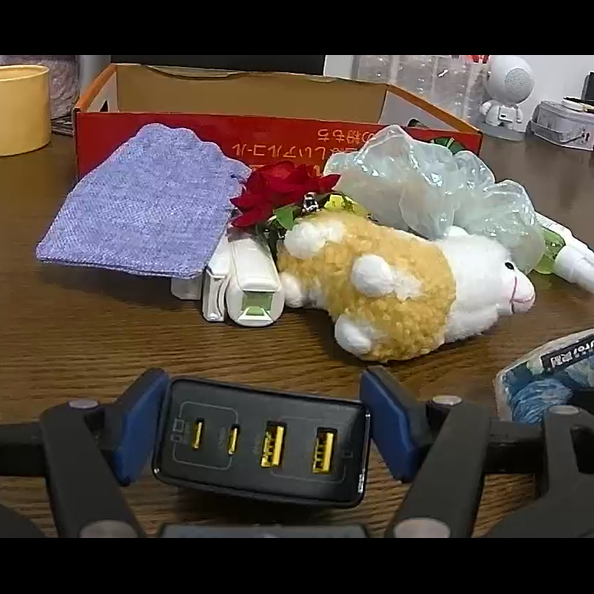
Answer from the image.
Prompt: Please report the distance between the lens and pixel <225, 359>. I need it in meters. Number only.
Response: 0.249

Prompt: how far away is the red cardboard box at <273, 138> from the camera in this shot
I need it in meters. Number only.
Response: 0.382

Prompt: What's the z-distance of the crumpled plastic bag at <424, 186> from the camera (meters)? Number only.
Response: 0.280

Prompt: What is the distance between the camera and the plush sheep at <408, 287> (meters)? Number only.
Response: 0.231

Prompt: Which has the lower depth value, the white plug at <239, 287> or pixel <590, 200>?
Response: white plug at <239, 287>

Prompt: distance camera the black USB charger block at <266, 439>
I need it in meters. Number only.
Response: 0.134

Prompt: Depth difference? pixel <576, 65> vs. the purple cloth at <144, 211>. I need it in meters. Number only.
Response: 0.523

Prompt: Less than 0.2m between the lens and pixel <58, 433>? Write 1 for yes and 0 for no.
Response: 1

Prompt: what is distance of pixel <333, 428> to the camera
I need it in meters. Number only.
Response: 0.136

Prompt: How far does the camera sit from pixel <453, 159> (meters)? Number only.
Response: 0.293

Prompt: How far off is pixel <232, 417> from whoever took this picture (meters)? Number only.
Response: 0.135

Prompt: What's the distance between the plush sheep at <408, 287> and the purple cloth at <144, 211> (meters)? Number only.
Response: 0.146

